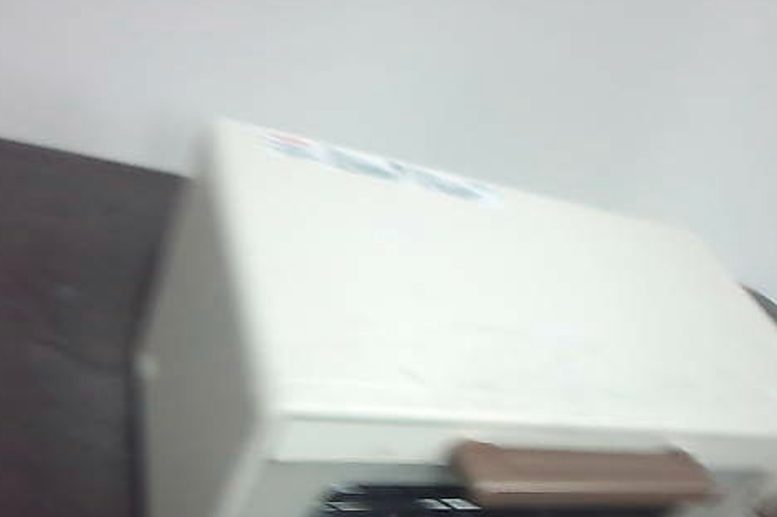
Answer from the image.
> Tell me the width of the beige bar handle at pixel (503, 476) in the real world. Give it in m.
0.024
